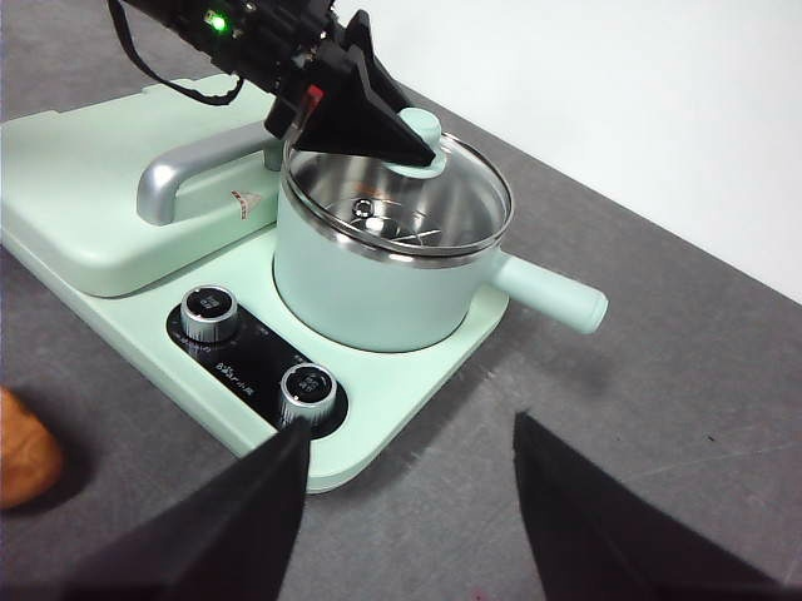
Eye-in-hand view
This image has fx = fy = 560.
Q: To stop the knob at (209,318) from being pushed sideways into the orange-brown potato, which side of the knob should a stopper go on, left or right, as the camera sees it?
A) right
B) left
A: B
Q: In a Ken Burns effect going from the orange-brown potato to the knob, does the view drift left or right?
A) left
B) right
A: B
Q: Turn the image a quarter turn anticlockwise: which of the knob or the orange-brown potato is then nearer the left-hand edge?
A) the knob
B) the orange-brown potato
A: A
